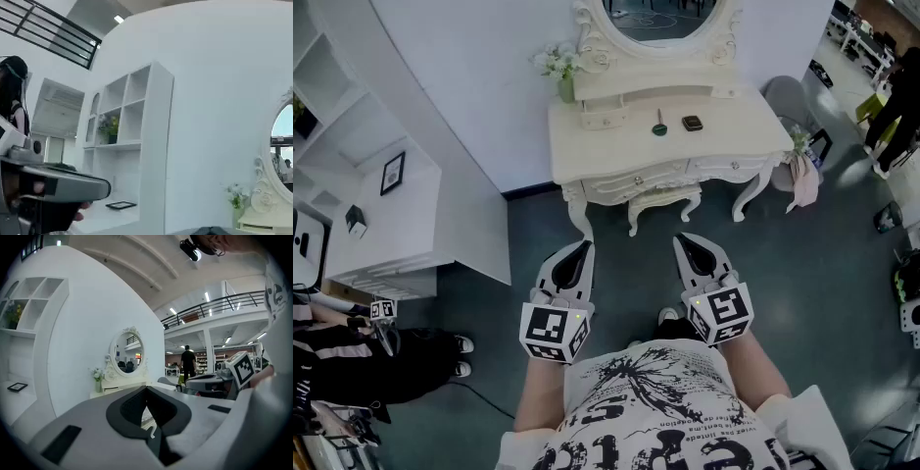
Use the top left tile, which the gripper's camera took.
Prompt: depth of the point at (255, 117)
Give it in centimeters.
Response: Roughly 75.4 centimeters.

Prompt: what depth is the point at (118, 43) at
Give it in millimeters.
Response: Roughly 2612 millimeters.

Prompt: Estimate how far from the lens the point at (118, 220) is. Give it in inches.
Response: Roughly 35.2 inches.

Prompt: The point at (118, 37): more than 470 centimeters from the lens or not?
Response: No.

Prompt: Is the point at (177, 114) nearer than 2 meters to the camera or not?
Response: Yes.

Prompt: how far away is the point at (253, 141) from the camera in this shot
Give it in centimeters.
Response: Roughly 72.2 centimeters.

